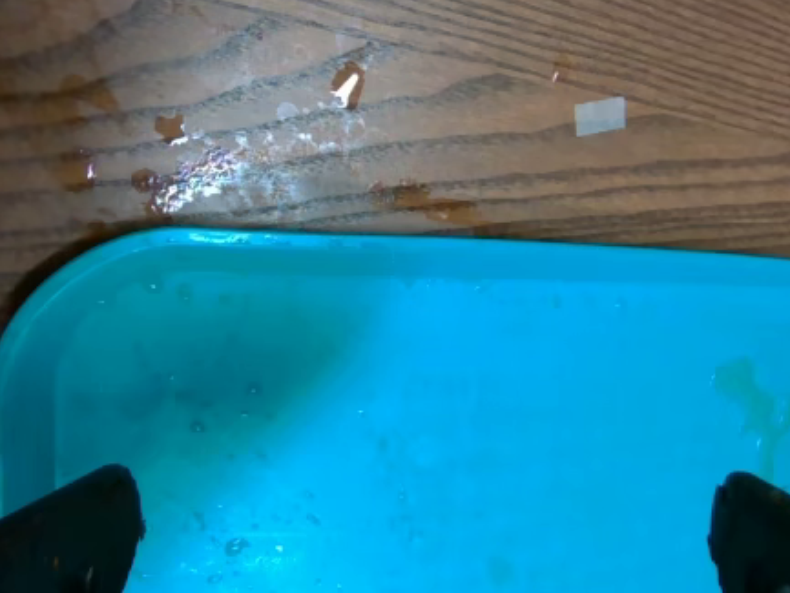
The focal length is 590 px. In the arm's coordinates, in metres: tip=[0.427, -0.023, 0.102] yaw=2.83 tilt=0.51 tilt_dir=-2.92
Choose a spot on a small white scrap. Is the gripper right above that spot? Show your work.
Small white scrap: at (601, 117)
Where the gripper would land: (276, 329)
Error right in the picture ≈ 0.130 m
Error up in the picture ≈ 0.071 m
Picture right, in the arm's axes = (cos(yaw), sin(yaw)) = (cos(2.83), sin(2.83)) = (-0.952, 0.307)
Picture up, in the arm's axes = (-sin(yaw), cos(yaw)) = (-0.307, -0.952)
Move = error right × picture right + error up × picture up = 0.130 × (-0.952, 0.307) + 0.071 × (-0.307, -0.952) = (-0.146, -0.028) m
Goal = tip + move = (0.427, -0.023) + (-0.146, -0.028) = (0.281, -0.051) m
Length of the move = √((-0.146)² + (-0.028)²) = 0.149 m
Lined up (within 0.02 m)? 0.149 ≥ 0.02, so no
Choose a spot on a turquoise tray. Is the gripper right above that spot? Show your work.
Turquoise tray: at (442, 376)
Where the gripper would land: (276, 329)
Error right in the picture ≈ 0.061 m
Error up in the picture ≈ -0.026 m
Picture right, in the arm's axes = (cos(yaw), sin(yaw)) = (cos(2.83), sin(2.83)) = (-0.952, 0.307)
Picture up, in the arm's axes = (-sin(yaw), cos(yaw)) = (-0.307, -0.952)
Move = error right × picture right + error up × picture up = 0.061 × (-0.952, 0.307) + (-0.026) × (-0.307, -0.952) = (-0.050, 0.043) m
Goal = tip + move = (0.427, -0.023) + (-0.050, 0.043) = (0.377, 0.020) m
Length of the move = √((-0.050)² + 0.043²) = 0.066 m
Lined up (within 0.02 m)? 0.066 ≥ 0.02, so no
